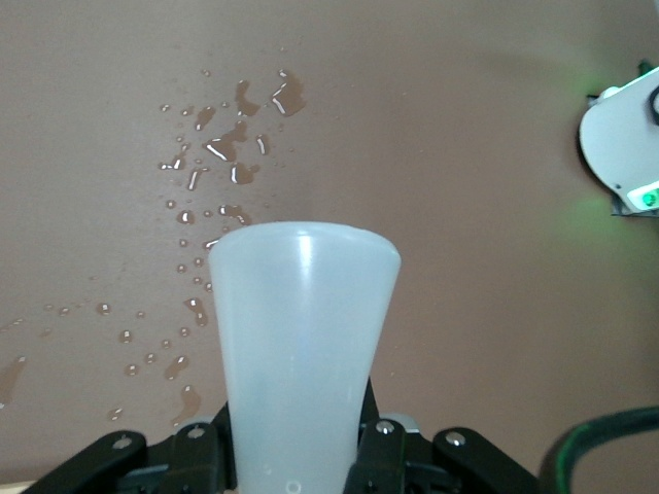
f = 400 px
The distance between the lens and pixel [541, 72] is 56.4 cm.
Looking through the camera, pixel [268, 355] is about 11.5 cm away.
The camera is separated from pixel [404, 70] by 49.8 cm.
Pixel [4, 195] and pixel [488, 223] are 49.3 cm apart.
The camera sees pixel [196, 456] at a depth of 10.1 cm.
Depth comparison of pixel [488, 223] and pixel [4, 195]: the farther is pixel [488, 223].
